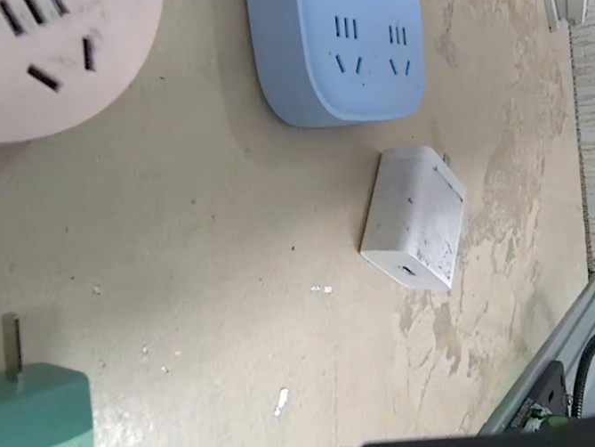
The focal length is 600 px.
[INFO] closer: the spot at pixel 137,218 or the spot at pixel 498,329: The spot at pixel 137,218.
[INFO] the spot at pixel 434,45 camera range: 371 mm.
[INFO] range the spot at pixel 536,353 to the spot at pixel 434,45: 289 mm.
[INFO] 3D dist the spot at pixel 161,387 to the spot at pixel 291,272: 73 mm.
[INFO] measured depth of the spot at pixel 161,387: 216 mm.
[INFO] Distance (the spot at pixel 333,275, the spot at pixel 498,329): 213 mm.
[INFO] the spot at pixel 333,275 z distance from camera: 288 mm.
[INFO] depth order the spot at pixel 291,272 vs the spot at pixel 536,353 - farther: The spot at pixel 536,353.
